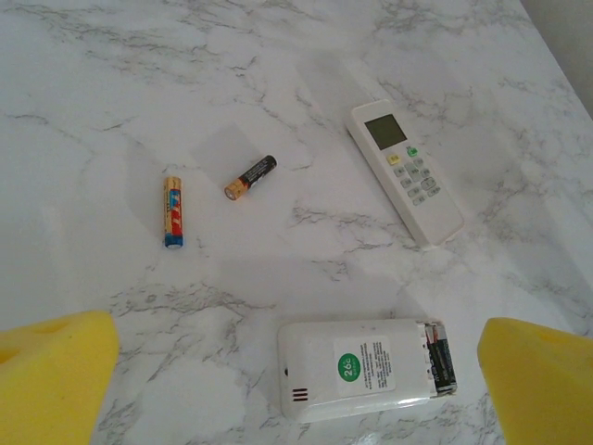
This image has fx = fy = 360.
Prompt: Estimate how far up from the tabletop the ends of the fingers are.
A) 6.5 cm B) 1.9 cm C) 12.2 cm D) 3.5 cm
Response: C

